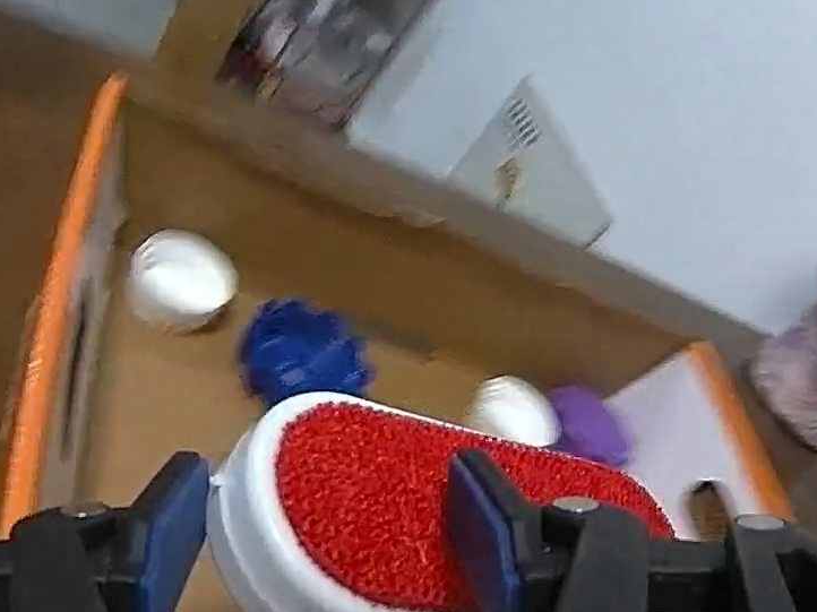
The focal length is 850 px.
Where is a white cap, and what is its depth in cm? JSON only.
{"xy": [181, 278], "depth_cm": 33.3}
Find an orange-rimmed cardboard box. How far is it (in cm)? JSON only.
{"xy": [69, 304], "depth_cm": 22.3}
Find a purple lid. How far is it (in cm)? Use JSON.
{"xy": [592, 421], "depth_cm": 41.5}
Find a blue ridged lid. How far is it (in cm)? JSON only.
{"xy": [302, 345], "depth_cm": 33.7}
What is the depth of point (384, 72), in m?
2.087
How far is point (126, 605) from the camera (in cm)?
9.5
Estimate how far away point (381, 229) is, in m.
0.364
